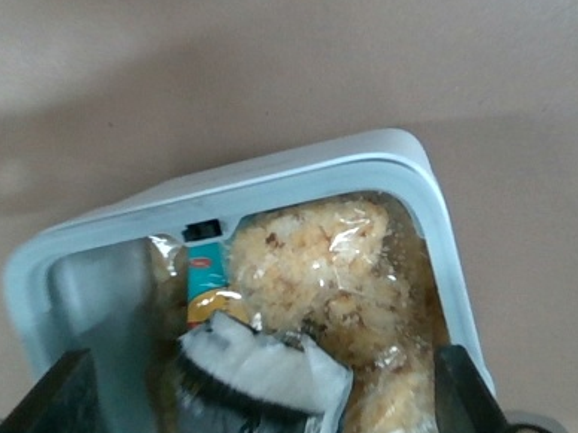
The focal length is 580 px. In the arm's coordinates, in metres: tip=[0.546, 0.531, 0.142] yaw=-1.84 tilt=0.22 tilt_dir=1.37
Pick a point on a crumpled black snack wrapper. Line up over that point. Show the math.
Crumpled black snack wrapper: pixel (249, 421)
Spot straight below the gripper: (294, 308)
Gap right in the picture ≈ -0.006 m
Gap up in the picture ≈ -0.022 m
Picture right, in the arm's axes = (cos(yaw), sin(yaw)) = (cos(-1.84), sin(-1.84)) = (-0.266, -0.964)
Picture up, in the arm's axes = (-sin(yaw), cos(yaw)) = (0.964, -0.266)
Move = gap right × picture right + gap up × picture up = -0.006 × (-0.266, -0.964) + (-0.022) × (0.964, -0.266) = (-0.020, 0.012) m
Target = tip + move = (0.546, 0.531) + (-0.020, 0.012) = (0.526, 0.543) m
Length of the move = √((-0.020)² + 0.012²) = 0.023 m
Lined up to begin with (within 0.02 m)? 0.023 ≥ 0.02, so no
